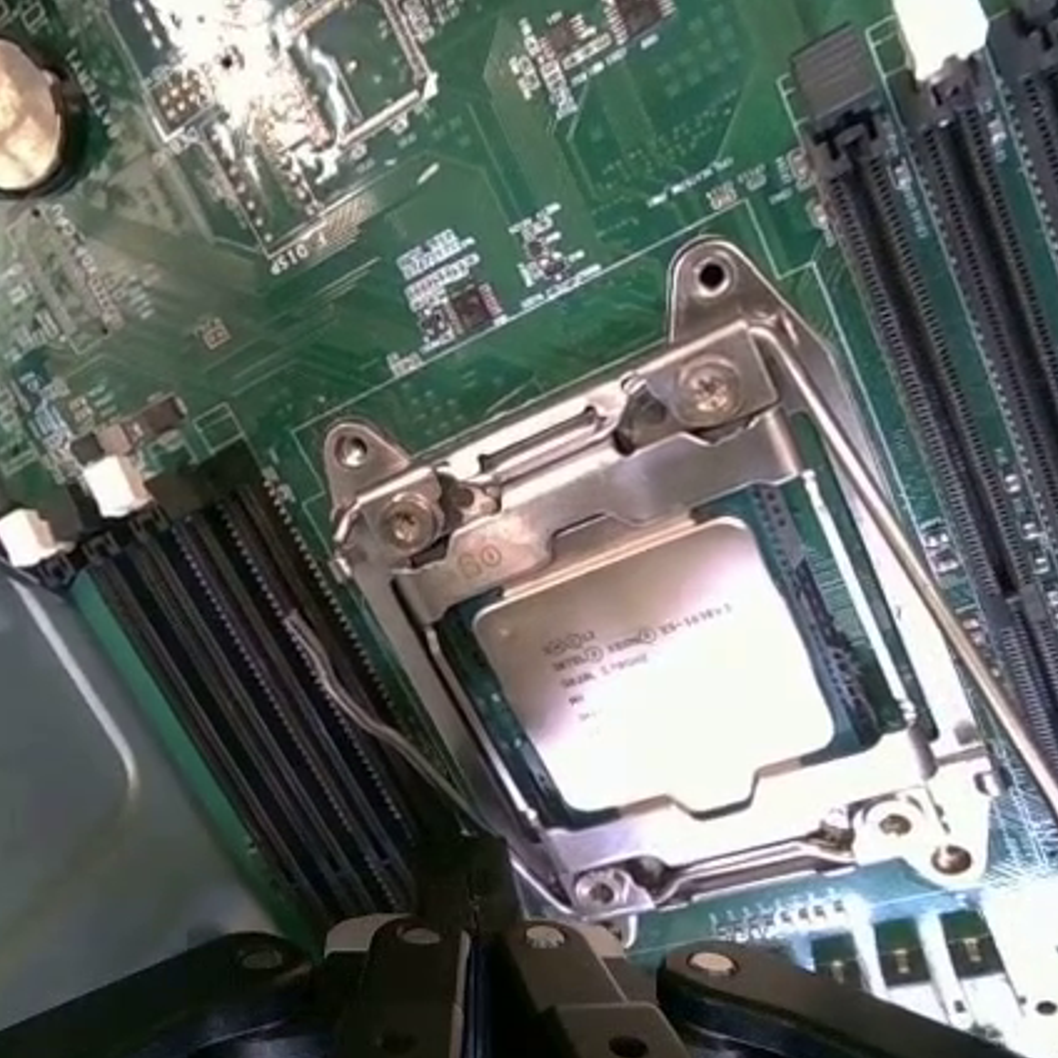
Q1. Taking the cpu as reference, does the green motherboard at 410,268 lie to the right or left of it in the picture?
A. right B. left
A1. B. left

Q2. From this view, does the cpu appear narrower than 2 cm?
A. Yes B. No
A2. B. No

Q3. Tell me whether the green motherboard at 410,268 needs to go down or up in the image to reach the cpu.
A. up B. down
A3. B. down

